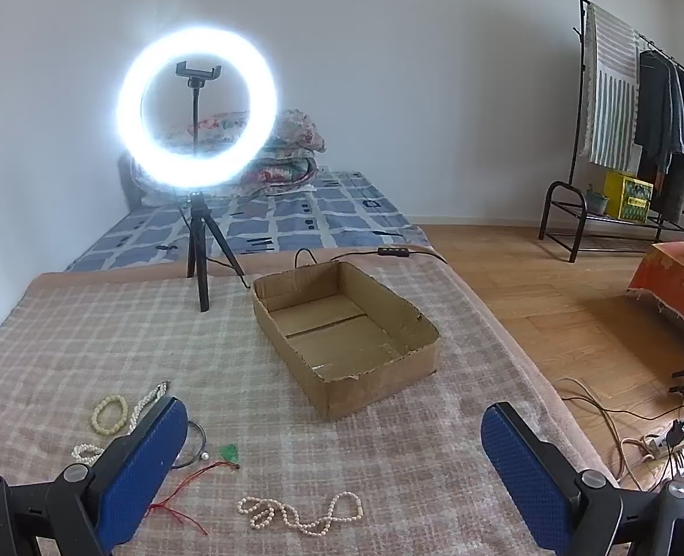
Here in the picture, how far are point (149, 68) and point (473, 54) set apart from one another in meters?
1.77

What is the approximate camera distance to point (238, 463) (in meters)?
0.32

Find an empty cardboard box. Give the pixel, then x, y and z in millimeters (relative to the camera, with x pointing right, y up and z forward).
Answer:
(346,333), at (6, -80, 510)

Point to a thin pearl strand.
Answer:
[325, 520]

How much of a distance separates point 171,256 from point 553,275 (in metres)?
1.56

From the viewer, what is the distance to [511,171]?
1907 mm

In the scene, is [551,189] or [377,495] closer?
[377,495]

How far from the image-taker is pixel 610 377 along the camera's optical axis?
846 mm

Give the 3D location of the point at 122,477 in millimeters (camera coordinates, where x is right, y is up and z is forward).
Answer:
(-51, -46, 61)

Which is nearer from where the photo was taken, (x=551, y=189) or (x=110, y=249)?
(x=110, y=249)

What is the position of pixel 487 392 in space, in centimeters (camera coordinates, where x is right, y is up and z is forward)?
(18.6, -14.3, 40.9)

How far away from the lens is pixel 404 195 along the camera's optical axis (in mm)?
1915

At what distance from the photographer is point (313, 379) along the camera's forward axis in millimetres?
358

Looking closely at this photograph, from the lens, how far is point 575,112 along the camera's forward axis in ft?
5.73

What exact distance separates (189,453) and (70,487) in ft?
1.04

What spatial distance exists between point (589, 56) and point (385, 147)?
4.264ft

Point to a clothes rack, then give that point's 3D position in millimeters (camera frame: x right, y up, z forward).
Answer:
(582, 86), at (1255, 1011, 1344)

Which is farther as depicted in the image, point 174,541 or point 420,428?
point 420,428

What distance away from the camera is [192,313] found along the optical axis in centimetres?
55.9

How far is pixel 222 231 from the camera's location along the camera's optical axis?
3.168 feet
